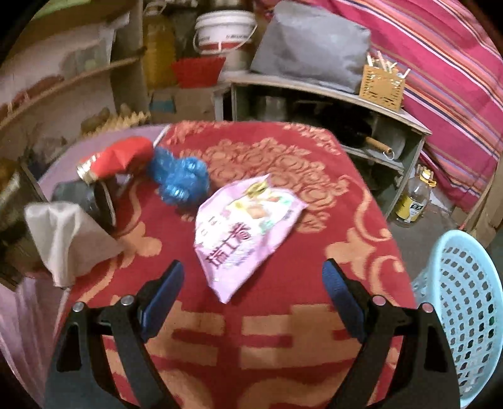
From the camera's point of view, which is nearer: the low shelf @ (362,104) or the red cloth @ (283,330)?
the red cloth
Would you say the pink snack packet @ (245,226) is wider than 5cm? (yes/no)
yes
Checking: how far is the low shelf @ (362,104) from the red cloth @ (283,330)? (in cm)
64.2cm
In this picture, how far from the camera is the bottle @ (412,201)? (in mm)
730mm
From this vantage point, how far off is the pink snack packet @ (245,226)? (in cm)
15.6cm
